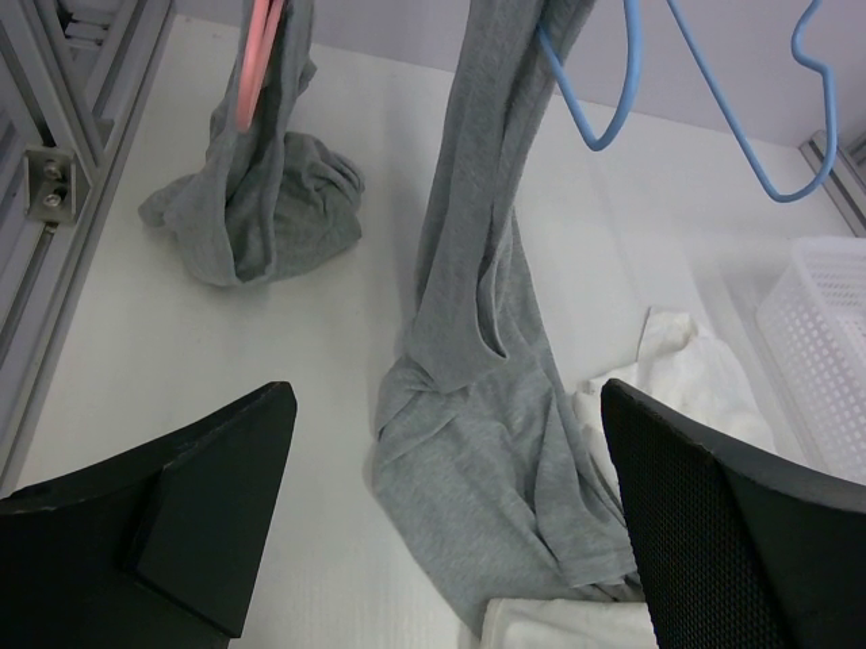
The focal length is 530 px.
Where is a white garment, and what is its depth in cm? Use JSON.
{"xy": [516, 622], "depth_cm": 37.7}
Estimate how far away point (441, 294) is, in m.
0.345
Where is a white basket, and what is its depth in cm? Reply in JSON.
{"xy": [813, 314], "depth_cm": 53.4}
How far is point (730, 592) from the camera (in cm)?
8.1
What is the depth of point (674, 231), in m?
0.682
